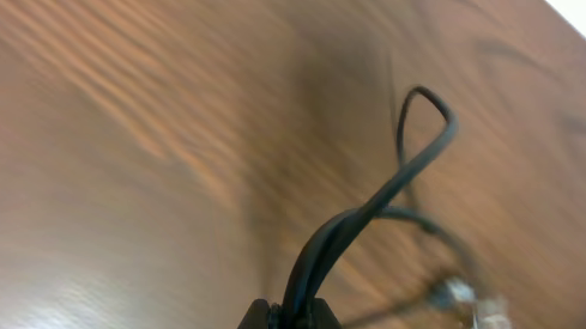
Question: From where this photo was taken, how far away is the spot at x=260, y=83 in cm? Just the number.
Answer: 29.1

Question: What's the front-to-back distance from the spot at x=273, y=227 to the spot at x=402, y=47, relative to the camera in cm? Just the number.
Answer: 5.9

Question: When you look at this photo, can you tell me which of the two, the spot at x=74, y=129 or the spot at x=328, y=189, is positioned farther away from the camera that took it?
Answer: spot at x=328, y=189

